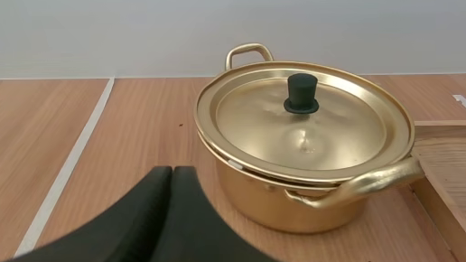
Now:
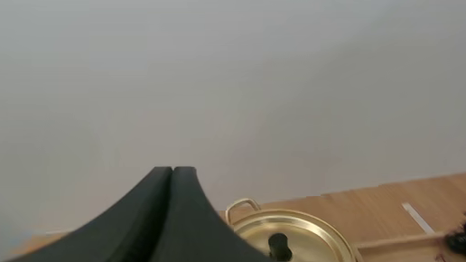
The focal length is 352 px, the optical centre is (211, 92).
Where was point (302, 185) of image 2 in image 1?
[326, 60]
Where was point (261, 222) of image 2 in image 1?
[274, 74]
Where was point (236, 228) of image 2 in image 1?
[239, 75]
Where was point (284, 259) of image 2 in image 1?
[307, 110]
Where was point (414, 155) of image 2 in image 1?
out of view
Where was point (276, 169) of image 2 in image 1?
[297, 32]
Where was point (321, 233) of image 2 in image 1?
[358, 92]
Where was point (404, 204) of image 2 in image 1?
[455, 95]
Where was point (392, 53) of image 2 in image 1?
out of view
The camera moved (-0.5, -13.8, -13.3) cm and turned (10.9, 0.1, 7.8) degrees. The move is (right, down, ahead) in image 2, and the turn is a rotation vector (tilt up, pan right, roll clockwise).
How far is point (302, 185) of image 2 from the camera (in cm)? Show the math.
In image 1: (326, 60)
Lens distortion: small
Without the rotation = (326, 60) rotated by (-10.9, -0.1, -7.8) degrees = (324, 112)
Shift in y = 112 - 185 = -73 px
Pixels from centre = 112 - 92 = 20 px
Depth = (focal length · move down - pixels from centre · move ahead) / shift = (352 · (-13.8) - 20 · (-13.3)) / (-73) = (-4857.6 - (-266)) / (-73) = -4591.6 / (-73) = 62.9 cm
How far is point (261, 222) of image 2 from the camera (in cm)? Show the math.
In image 1: (274, 74)
Lens distortion: small
Without the rotation = (274, 74) rotated by (-10.9, -0.1, -7.8) degrees = (275, 133)
Shift in y = 133 - 222 = -89 px
Pixels from centre = 133 - 92 = 41 px
Depth = (focal length · move down - pixels from centre · move ahead) / shift = (352 · (-13.8) - 41 · (-13.3)) / (-89) = (-4857.6 - (-545.3)) / (-89) = -4312.3 / (-89) = 48.5 cm
